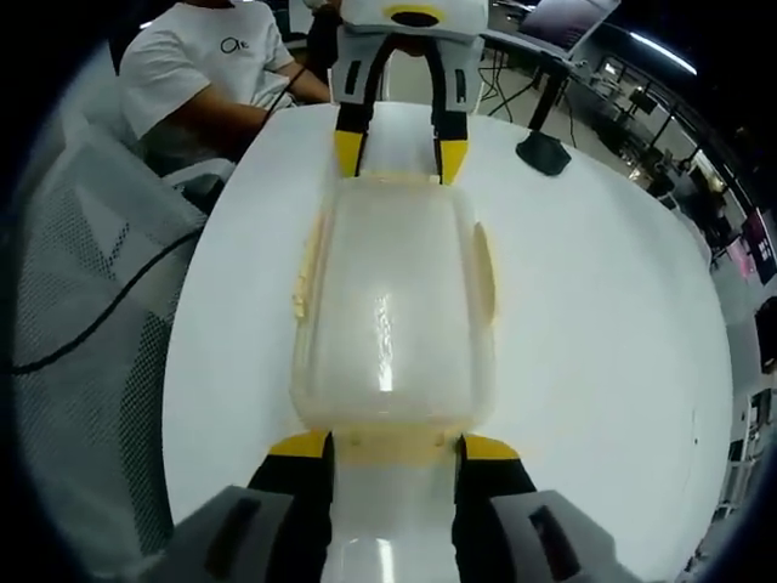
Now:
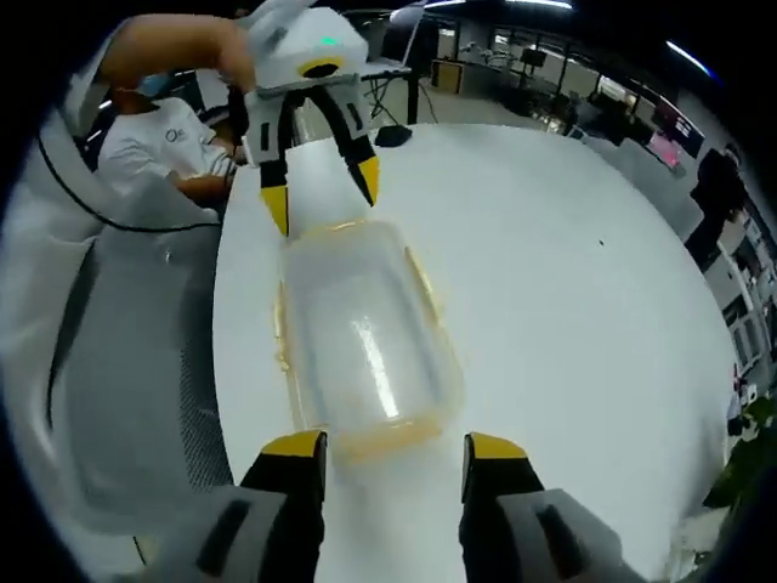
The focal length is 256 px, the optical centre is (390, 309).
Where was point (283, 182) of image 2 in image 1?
moved
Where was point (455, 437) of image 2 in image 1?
out of view
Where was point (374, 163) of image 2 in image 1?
moved
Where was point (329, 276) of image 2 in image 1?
[390, 520]
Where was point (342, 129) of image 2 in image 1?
moved
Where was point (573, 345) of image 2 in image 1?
out of view
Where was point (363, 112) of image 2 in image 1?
moved
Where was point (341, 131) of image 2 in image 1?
moved
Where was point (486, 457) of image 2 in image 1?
on the gripper
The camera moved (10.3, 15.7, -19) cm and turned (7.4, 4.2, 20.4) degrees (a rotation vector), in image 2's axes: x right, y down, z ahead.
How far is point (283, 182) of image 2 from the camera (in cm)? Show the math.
Match in image 1: it moved, so can't triangulate
Depth ≈ 17.7 cm
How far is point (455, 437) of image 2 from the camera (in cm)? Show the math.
Match in image 1: out of view, so can't triangulate
Depth ≈ 19.2 cm
